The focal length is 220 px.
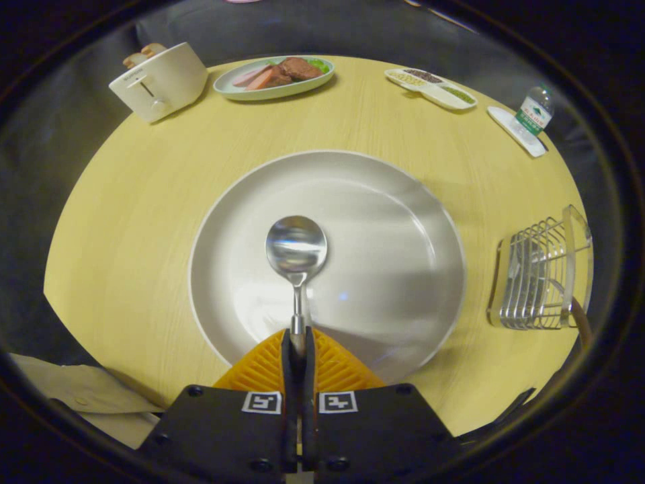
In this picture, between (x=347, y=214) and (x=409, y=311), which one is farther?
(x=347, y=214)

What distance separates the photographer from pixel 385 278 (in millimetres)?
171

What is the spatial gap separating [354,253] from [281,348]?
0.103 m

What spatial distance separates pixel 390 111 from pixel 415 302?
0.276 metres

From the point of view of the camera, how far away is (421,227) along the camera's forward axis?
0.178m

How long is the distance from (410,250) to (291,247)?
0.323 feet

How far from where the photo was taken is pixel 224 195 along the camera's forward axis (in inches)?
6.77

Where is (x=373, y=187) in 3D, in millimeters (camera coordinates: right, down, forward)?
(47, -56, 192)

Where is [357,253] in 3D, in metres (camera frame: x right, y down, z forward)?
(0.029, 0.011, 0.179)

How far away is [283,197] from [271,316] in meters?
0.120

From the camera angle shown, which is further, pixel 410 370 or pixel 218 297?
pixel 218 297

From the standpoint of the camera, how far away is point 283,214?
19.1cm

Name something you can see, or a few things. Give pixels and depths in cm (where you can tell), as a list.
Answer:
- counter (135, 222): 21.7 cm
- wire cutlery holder (539, 274)
- plate (405, 255): 17.6 cm
- spoon (297, 259): 16.6 cm

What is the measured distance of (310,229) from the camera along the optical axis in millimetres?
173

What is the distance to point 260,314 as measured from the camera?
0.166 meters

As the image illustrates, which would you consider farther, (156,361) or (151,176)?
(151,176)

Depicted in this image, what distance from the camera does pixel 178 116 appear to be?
27.7 cm

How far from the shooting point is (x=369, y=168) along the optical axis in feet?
0.609
